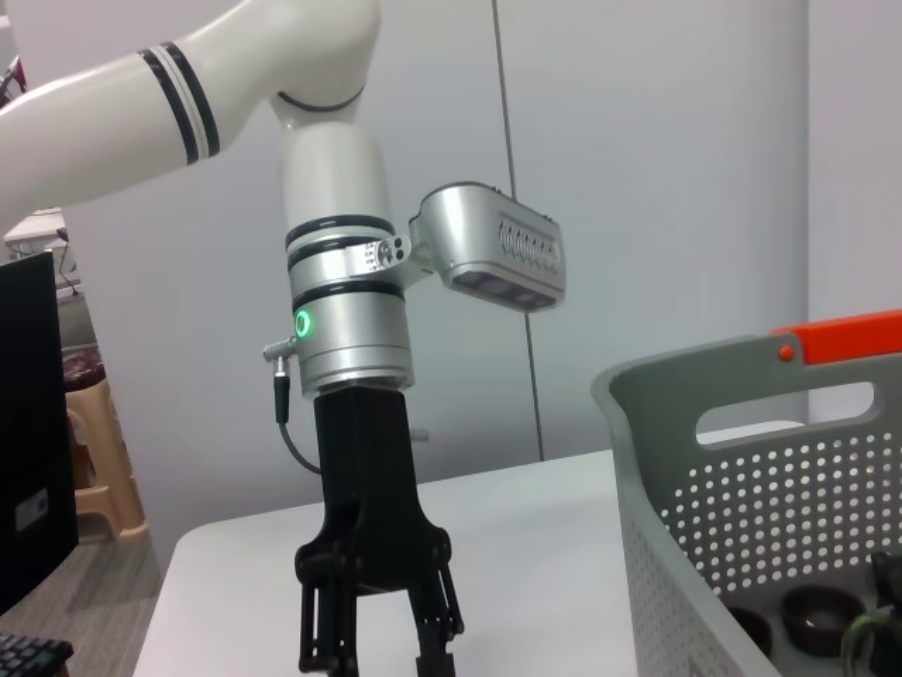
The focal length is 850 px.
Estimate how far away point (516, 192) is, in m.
0.76
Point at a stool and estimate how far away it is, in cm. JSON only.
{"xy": [114, 499], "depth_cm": 227.7}
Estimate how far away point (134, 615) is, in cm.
192.1
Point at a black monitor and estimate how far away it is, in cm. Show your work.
Location: (38, 529)
Edges: (38, 255), (38, 583)
Span in the image = 583 - 255 = 328 px
True span: about 35.3 cm
Depth = focal length * true span / span in the image = 850 * 35.3 / 328 = 91.5 cm
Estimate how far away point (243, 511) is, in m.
0.83
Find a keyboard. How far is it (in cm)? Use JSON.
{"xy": [26, 656], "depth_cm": 91.9}
